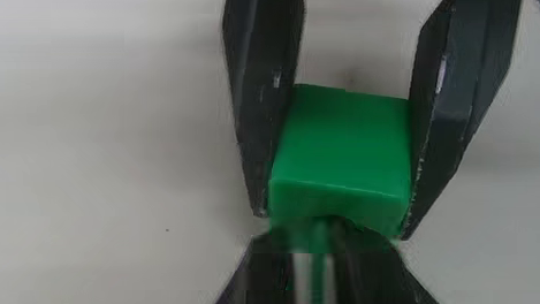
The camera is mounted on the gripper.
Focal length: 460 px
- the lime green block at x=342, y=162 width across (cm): 2.6
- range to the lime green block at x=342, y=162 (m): 0.089
